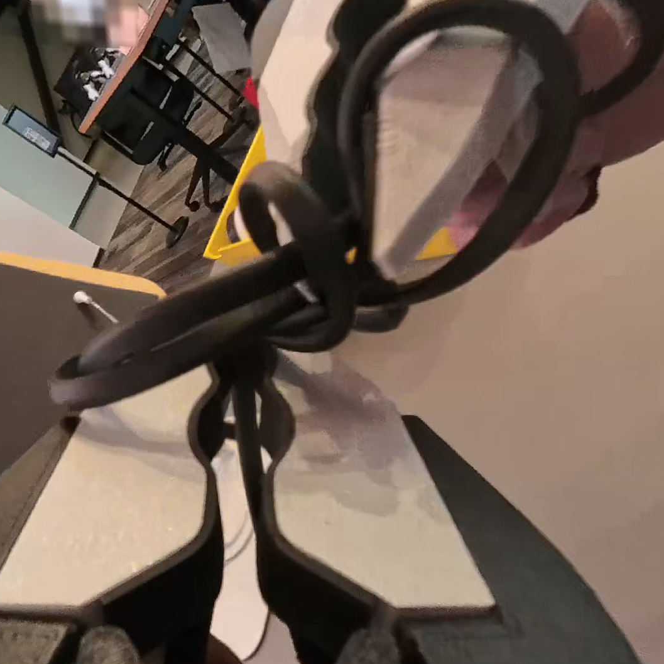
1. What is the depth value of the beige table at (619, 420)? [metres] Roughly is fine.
0.31
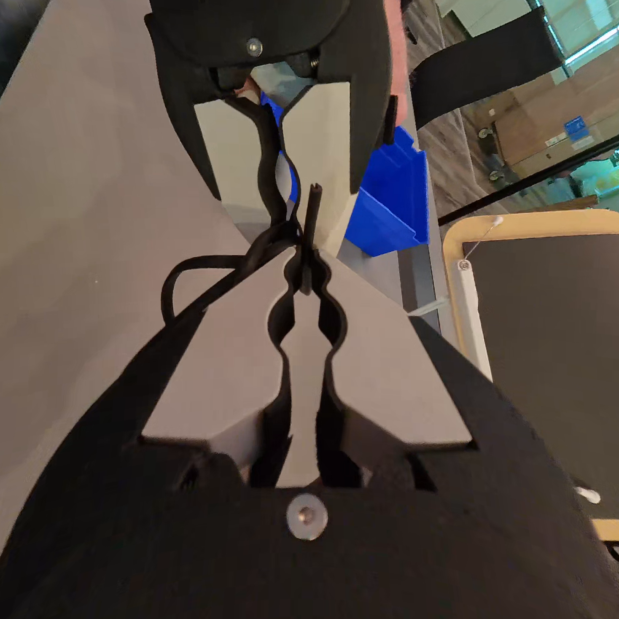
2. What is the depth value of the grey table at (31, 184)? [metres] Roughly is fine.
0.28
